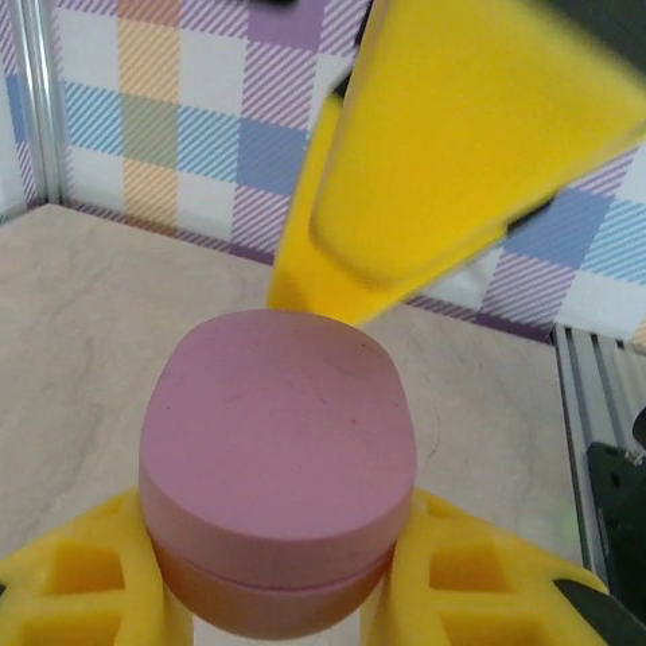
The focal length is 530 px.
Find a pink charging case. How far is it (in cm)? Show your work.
Location: (277, 458)
Edges: (141, 469), (413, 481)
Size in the image = sqrt((413 - 141)^2 + (481 - 469)^2) = 272 px
True size ≈ 3.5 cm
Depth = focal length * true size / size in the image = 530 * 3.5 / 272 = 6.8 cm
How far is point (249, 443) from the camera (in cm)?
7.0
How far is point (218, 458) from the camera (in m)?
0.07
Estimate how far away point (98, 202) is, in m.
0.81
